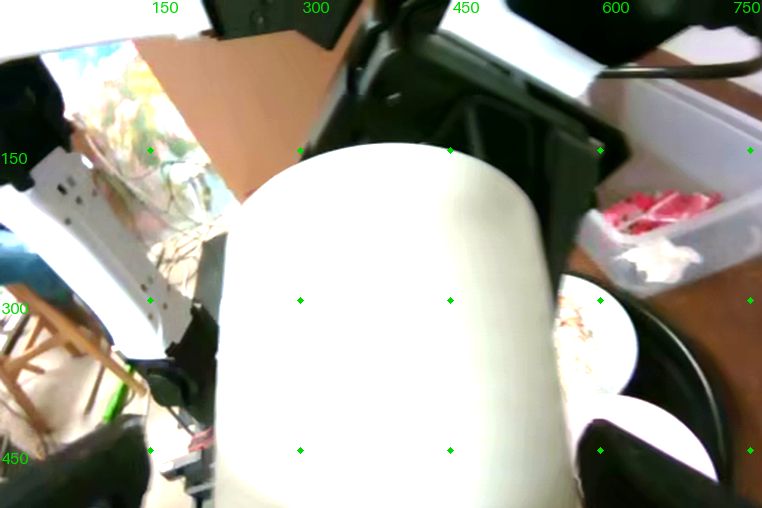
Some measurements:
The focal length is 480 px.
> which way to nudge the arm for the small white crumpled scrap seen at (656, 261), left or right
Right
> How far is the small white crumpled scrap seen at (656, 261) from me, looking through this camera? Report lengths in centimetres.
Roughly 44.6 cm
